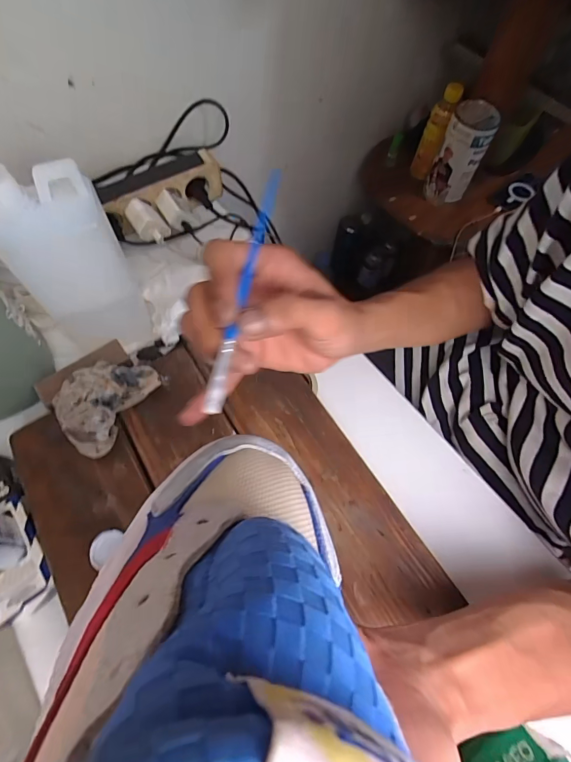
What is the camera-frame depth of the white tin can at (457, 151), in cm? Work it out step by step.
Edges: (485, 101), (435, 202)
Actual span parallel to the image plane ≈ 22.9 cm
Span in the image = √((485 - 435)² + (202 - 101)²) = 113 px
Focal length ≈ 390 px
Depth = focal length × actual span / span in the image = 390 × 22.9 / 113 = 79.0 cm
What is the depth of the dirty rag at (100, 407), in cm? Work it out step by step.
Edges: (148, 365), (80, 454)
Actual span parallel to the image plane ≈ 10.8 cm
Span in the image = √((148 - 80)² + (454 - 365)²) = 112 px
Depth = focal length × actual span / span in the image = 390 × 10.8 / 112 = 37.6 cm
